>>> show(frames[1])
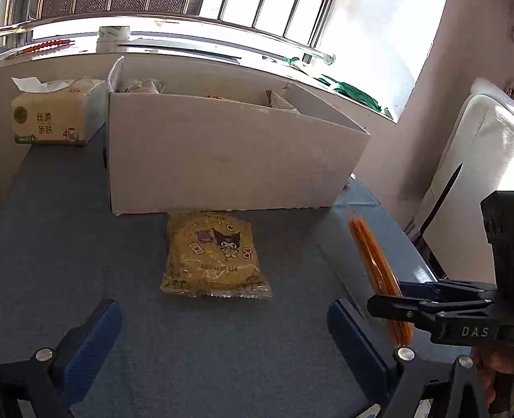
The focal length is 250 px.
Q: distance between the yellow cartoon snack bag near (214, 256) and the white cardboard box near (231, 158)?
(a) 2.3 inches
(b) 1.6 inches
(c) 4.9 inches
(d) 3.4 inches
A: d
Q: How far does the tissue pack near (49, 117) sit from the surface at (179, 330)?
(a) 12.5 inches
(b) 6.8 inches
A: a
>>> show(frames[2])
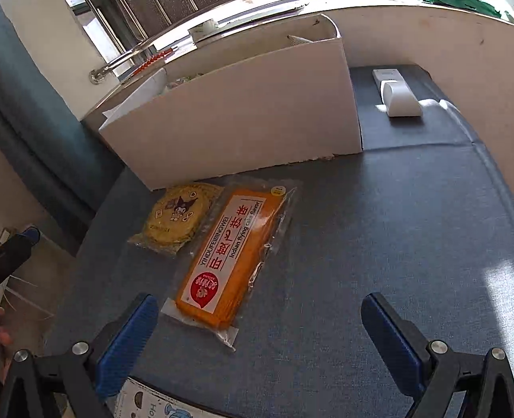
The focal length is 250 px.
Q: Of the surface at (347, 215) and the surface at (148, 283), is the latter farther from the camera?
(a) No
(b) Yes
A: b
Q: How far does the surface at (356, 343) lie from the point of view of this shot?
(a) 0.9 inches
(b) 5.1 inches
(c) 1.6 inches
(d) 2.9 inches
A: b
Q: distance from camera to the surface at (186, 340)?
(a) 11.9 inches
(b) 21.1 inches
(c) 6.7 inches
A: c
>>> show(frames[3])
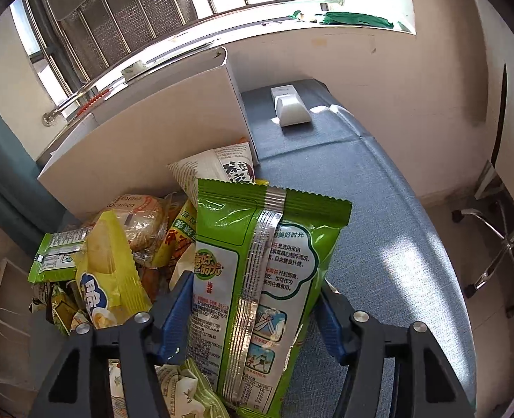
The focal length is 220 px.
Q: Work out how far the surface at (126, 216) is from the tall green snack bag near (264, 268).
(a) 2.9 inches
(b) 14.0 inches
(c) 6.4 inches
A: c
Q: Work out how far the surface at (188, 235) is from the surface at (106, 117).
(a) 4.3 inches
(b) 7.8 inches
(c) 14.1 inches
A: c
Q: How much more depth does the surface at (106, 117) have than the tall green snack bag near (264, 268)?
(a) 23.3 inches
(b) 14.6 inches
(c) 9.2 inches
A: c
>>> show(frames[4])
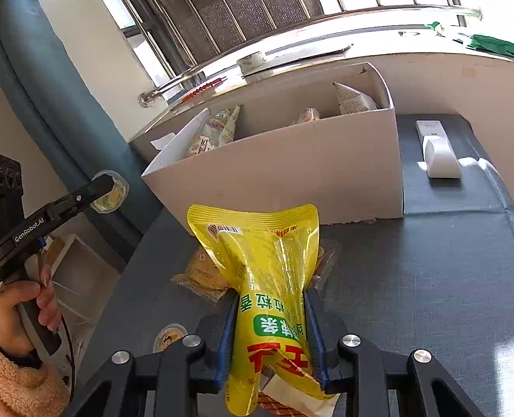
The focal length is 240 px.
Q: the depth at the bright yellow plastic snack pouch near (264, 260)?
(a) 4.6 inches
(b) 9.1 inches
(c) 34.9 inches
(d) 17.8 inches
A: a
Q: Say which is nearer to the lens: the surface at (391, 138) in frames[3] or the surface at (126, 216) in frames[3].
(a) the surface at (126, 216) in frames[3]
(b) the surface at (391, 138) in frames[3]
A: a
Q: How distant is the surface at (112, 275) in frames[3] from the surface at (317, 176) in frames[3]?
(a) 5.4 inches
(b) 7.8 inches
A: b
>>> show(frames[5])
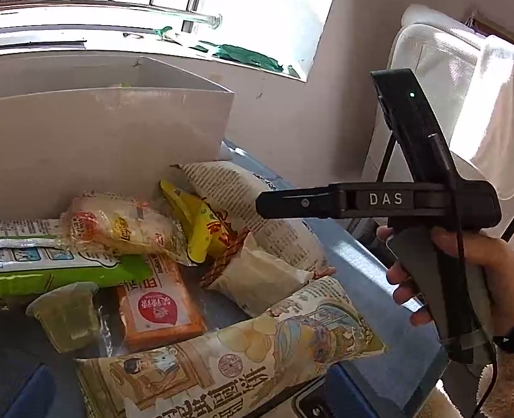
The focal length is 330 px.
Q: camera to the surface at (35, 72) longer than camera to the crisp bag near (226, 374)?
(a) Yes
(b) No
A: a
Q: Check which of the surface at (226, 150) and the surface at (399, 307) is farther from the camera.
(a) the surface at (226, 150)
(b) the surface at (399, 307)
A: a
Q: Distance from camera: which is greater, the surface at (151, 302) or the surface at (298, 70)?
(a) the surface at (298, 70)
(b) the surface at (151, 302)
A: a
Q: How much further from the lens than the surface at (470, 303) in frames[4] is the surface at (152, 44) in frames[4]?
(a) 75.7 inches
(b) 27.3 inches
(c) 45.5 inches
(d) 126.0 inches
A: b
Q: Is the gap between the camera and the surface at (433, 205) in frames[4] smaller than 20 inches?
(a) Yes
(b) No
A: a
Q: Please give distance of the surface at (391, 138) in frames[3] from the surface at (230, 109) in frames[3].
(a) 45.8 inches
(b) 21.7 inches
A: b
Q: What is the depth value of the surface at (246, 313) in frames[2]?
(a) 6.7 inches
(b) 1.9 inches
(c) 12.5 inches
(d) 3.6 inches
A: a
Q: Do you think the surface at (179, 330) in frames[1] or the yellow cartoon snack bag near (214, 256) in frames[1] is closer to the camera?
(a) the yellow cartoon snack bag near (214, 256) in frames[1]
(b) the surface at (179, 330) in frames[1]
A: b
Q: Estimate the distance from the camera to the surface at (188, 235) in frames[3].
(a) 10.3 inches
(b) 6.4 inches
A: b
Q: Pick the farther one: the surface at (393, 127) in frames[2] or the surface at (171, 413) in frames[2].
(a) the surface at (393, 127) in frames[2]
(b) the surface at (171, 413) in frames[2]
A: a
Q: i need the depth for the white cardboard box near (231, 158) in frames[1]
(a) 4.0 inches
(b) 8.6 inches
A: b
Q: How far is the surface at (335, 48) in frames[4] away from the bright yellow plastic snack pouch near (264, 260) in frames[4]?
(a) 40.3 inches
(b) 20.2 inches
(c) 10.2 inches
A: b
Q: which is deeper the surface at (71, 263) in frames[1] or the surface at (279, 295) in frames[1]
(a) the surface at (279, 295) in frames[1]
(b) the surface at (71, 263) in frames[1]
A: a
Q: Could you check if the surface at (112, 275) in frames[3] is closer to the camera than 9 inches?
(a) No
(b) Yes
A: b
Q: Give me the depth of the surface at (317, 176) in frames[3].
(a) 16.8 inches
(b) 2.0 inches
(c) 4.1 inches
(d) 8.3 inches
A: d
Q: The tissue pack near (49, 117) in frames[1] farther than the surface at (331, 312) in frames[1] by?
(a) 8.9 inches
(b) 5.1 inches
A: b
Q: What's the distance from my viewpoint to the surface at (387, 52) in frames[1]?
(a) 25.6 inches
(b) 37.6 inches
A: a
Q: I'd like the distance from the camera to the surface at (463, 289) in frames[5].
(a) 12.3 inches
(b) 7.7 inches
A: b
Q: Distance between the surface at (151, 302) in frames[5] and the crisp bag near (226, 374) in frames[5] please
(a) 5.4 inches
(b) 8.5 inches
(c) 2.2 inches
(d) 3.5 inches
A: d
